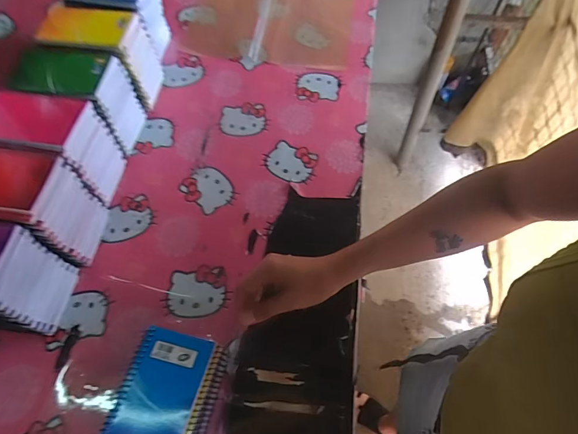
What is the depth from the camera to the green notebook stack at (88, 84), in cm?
58.1
